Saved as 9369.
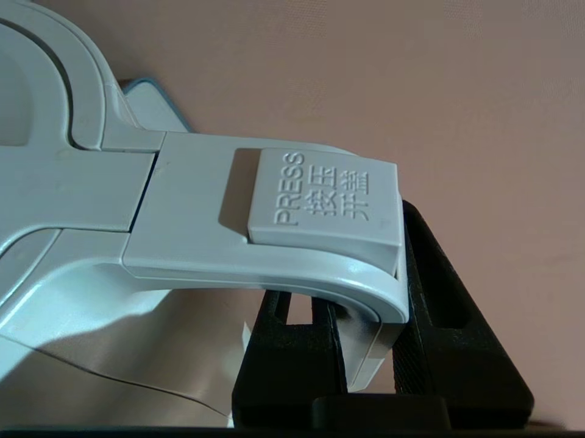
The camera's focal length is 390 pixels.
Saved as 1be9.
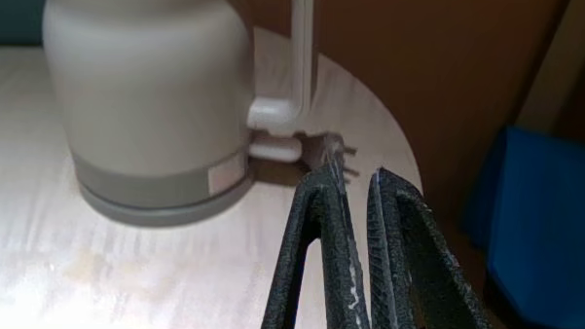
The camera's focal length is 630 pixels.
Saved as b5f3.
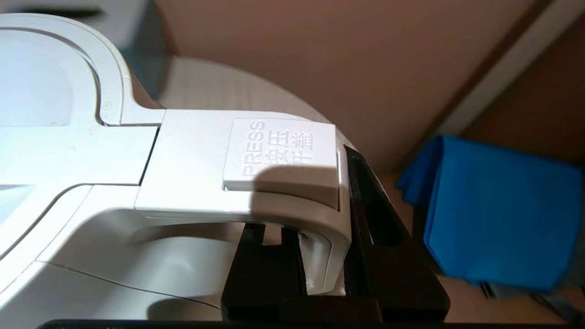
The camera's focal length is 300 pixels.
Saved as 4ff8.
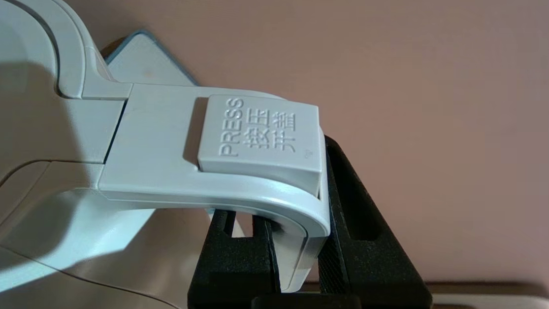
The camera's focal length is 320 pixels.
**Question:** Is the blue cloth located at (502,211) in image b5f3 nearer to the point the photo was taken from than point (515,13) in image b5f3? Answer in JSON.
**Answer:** {"result": false}

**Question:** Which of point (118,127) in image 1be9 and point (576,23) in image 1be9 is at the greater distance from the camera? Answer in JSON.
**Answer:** {"result": "point (576,23) in image 1be9"}

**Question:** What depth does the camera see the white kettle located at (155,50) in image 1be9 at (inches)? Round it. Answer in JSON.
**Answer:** {"result_in": 14}

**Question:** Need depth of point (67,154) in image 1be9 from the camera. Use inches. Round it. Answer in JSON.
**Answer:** {"result_in": 19}

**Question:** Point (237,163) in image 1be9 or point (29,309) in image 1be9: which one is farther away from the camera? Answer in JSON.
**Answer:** {"result": "point (237,163) in image 1be9"}

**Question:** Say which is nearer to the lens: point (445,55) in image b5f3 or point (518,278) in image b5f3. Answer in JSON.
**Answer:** {"result": "point (445,55) in image b5f3"}

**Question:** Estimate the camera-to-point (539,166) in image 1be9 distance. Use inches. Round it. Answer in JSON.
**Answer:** {"result_in": 29}

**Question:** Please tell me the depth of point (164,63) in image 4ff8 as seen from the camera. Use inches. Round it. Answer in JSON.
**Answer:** {"result_in": 11}

